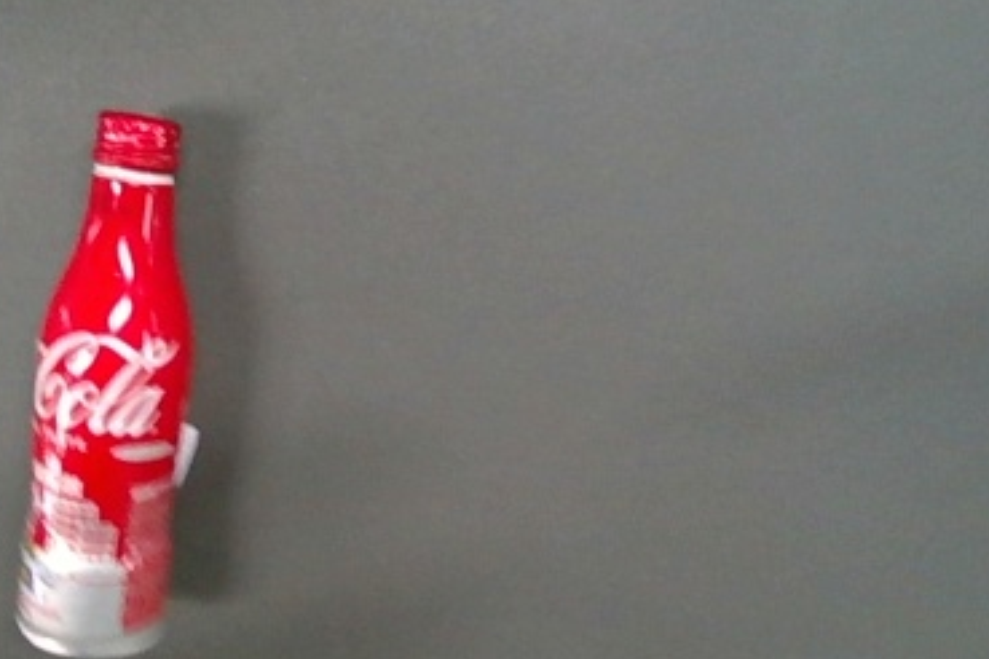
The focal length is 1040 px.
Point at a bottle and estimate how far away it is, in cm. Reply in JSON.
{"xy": [108, 387], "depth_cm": 33.6}
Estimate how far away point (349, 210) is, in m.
0.370
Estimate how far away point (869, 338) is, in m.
0.379
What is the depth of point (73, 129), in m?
0.365
